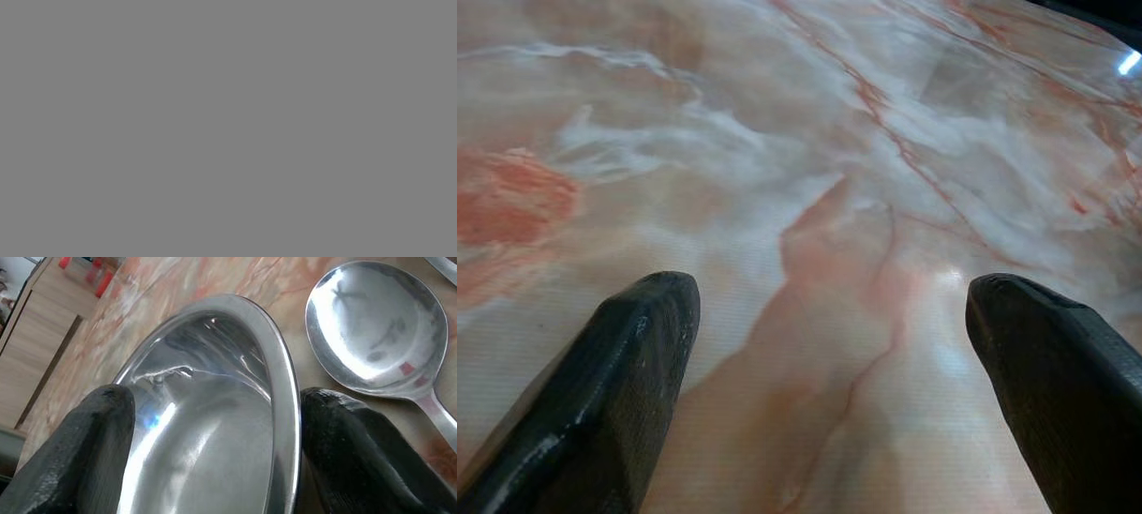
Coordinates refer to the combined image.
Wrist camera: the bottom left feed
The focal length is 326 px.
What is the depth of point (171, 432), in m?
0.185
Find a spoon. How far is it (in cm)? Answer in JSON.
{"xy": [375, 331], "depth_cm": 10.6}
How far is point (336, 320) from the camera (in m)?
0.119
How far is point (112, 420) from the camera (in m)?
0.078
